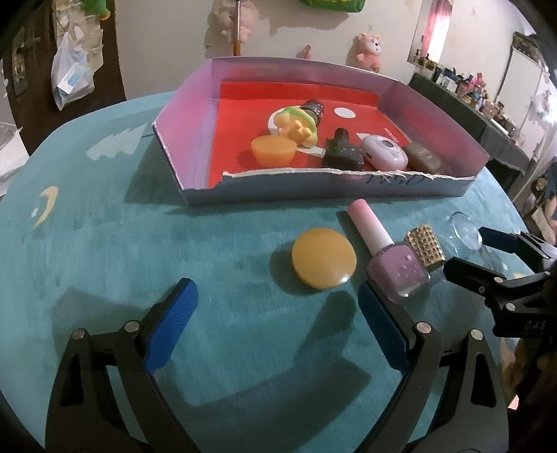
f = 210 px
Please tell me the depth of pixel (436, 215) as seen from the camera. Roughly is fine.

0.17 metres

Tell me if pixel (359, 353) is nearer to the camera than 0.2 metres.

yes

